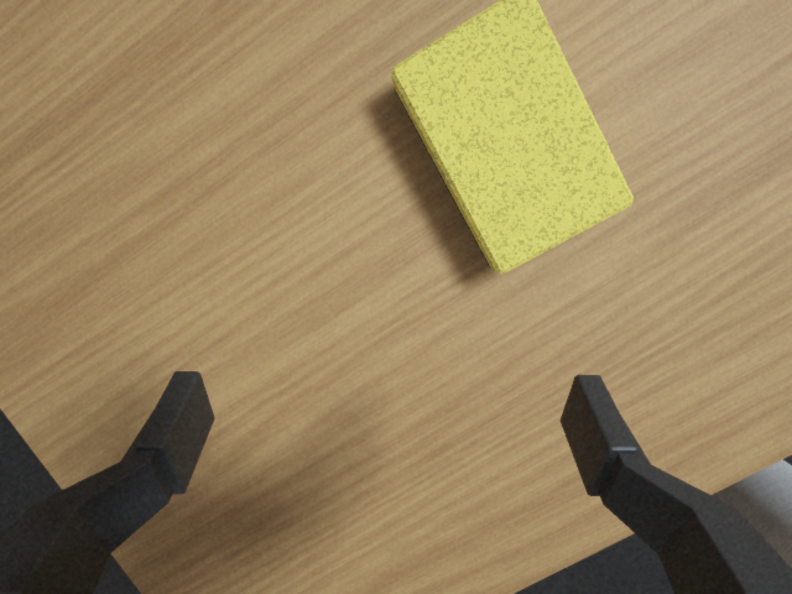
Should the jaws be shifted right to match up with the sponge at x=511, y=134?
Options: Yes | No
Yes

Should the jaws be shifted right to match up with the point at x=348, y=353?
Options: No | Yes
No

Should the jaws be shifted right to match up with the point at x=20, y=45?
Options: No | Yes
No

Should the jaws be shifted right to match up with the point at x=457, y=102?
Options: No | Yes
Yes

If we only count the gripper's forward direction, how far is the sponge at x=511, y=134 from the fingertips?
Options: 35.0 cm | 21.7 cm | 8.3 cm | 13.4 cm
13.4 cm

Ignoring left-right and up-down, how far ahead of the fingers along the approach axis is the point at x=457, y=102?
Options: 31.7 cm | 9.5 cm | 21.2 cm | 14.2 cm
14.2 cm

